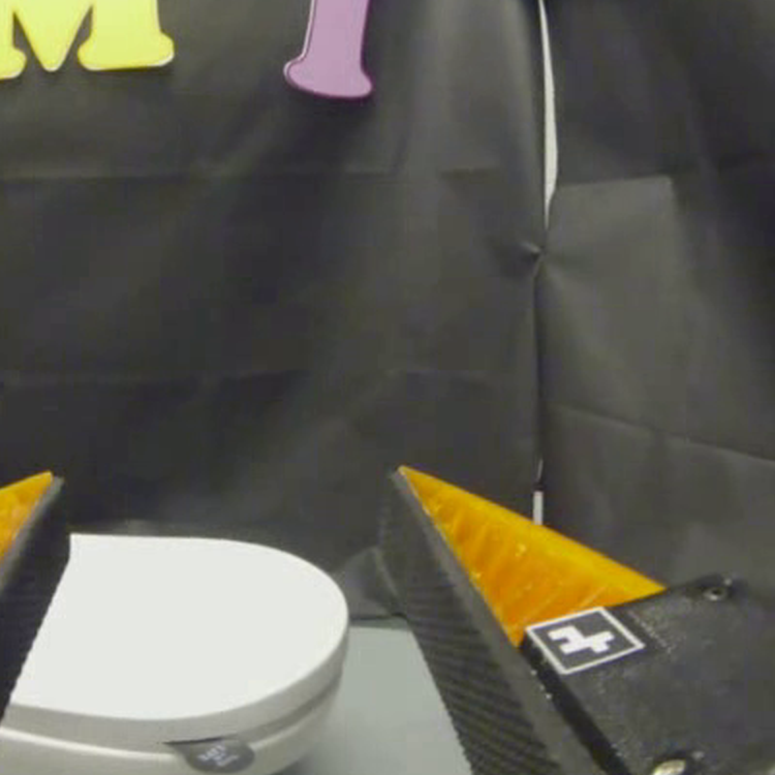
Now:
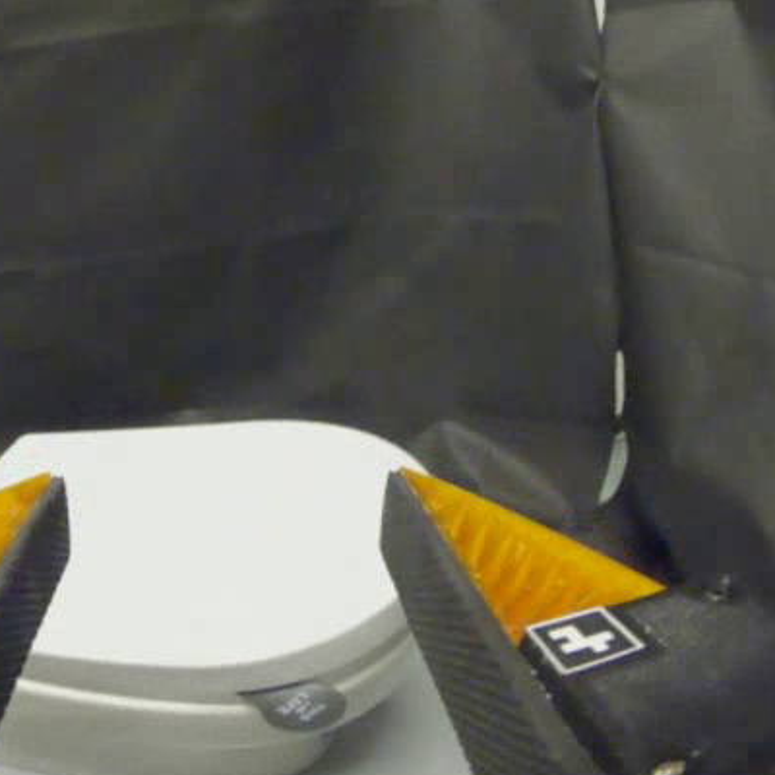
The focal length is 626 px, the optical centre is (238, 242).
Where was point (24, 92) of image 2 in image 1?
[14, 217]
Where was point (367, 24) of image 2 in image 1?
[335, 187]
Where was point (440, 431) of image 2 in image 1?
[369, 558]
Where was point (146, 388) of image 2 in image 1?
[95, 499]
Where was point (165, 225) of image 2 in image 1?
[129, 355]
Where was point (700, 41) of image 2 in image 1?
[637, 217]
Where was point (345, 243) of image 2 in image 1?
[293, 384]
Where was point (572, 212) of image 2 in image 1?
[506, 367]
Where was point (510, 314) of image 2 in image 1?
[441, 457]
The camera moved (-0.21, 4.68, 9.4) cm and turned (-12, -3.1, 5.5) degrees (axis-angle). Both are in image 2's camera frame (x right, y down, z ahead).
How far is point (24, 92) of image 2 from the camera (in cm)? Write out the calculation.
Match in image 1: (14, 217)
Lens distortion: too large to triangulate
Estimated depth ≈ 93.9 cm
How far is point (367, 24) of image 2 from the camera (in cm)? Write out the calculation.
Match in image 1: (335, 187)
Lens distortion: too large to triangulate
Estimated depth ≈ 91.1 cm
